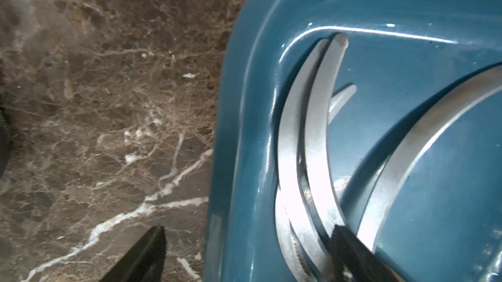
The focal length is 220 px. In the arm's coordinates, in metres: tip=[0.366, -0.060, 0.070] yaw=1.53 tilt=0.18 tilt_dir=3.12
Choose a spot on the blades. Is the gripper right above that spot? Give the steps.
Blades: at (320, 130)
Where the gripper would land: (249, 169)
Offset right in the picture ≈ 0.042 m
Offset up in the picture ≈ 0.032 m
Picture right, in the arm's axes = (cos(yaw), sin(yaw)) = (cos(1.53), sin(1.53)) = (0.041, 0.999)
Picture up, in the arm's axes = (-sin(yaw), cos(yaw)) = (-0.999, 0.041)
Move = offset right × picture right + offset up × picture up = 0.042 × (0.041, 0.999) + 0.032 × (-0.999, 0.041) = (-0.030, 0.043) m
Target = tip + move = (0.366, -0.060) + (-0.030, 0.043) = (0.336, -0.017) m
Distance to move = √((-0.030)² + 0.043²) = 0.052 m
Lined up (within 0.02 m)? 0.052 ≥ 0.02, so no
